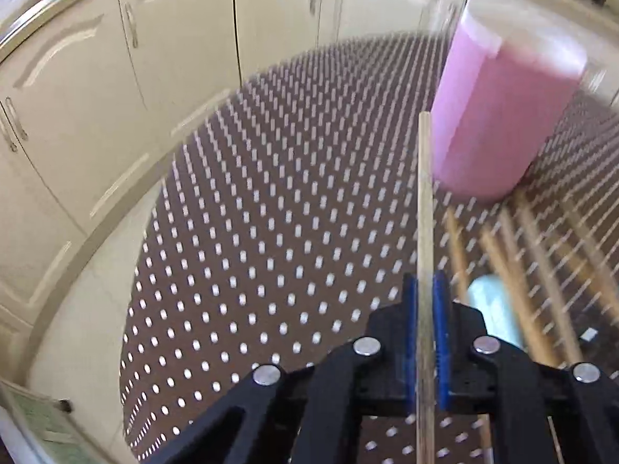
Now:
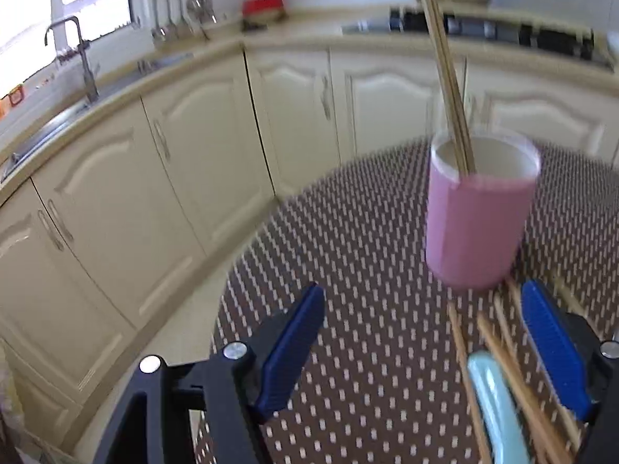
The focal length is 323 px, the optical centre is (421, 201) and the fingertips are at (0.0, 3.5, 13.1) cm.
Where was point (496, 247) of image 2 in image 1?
[515, 151]
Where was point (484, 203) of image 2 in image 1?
[522, 86]
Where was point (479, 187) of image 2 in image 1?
[522, 62]
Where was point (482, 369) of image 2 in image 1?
[488, 296]
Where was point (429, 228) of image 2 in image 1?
[435, 116]
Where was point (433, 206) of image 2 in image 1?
[449, 84]
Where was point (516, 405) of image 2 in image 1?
[524, 344]
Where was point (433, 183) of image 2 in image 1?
[458, 55]
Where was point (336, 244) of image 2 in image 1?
[312, 123]
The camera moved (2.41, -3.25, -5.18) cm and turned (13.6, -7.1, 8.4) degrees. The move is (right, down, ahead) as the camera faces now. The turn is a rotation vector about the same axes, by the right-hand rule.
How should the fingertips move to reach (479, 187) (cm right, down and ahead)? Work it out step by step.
In image 1: (522, 62)
Lens distortion: too large to triangulate
Depth ~ 20.3 cm
Right of the camera = (x - centre x) * depth / focal length = (479 - 421) * 20.3 / 323 = 3.6 cm
Down from the camera = (y - centre y) * depth / focal length = (187 - 201) * 20.3 / 323 = -0.9 cm
Offset = (right, down, depth) - fingertips = (3.6, -0.9, 20.3) - (0.0, 3.5, 13.1) = (3.6, -4.4, 7.2) cm
Is that point where the fingertips would close? no
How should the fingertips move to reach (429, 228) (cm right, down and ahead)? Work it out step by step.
In image 1: (435, 116)
Lens distortion: small
Without the rotation = (435, 116) rotated by (-13.6, 7.1, -8.4) degrees = (468, 190)
Parallax in x = 468 - 429 = 39 px
Pixels from centre = 468 - 421 = 47 px
Depth = (focal length * move right - pixels from centre * move ahead) / parallax = (323 * 2.41 - 47 * (-5.18)) / 39 = (778.43 - (-243.46)) / 39 = 1021.89 / 39 = 26.2 cm
Right of the camera = (x - centre x) * depth / focal length = (429 - 421) * 26.2 / 323 = 0.6 cm
Down from the camera = (y - centre y) * depth / focal length = (228 - 201) * 26.2 / 323 = 2.2 cm
Offset = (right, down, depth) - fingertips = (0.6, 2.2, 26.2) - (0.0, 3.5, 13.1) = (0.6, -1.3, 13.1) cm
Is that point where the fingertips would close? no
